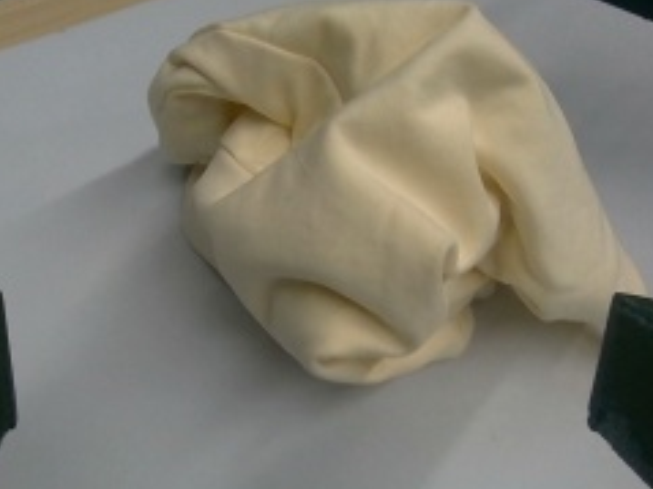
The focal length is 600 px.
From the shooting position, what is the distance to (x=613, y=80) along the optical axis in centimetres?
44.8

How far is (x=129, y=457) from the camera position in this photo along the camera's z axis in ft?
0.62

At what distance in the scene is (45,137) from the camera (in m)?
0.29

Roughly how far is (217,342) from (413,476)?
0.09 metres

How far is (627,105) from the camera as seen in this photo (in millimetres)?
426

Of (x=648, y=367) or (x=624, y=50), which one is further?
(x=624, y=50)

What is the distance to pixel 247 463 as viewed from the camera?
196mm

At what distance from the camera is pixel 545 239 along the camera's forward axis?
20.2cm

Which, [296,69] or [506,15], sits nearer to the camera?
[296,69]

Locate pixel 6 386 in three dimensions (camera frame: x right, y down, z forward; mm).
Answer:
(-46, 21, 80)

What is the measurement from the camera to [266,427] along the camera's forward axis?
207mm

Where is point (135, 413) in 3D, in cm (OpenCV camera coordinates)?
(-6.7, 5.9, 19.9)

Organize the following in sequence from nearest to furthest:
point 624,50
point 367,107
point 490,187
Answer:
1. point 367,107
2. point 490,187
3. point 624,50

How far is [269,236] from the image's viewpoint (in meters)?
0.17

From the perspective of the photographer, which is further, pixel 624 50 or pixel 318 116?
pixel 624 50

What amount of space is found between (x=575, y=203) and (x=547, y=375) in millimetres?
81

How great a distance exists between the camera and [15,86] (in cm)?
31.2

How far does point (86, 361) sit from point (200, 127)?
0.322ft

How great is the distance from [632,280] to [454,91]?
10.9 cm

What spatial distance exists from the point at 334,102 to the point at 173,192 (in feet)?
0.37

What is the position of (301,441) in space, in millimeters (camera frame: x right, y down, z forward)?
(-9, 69, 207)

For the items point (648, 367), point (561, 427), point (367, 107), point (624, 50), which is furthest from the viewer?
point (624, 50)
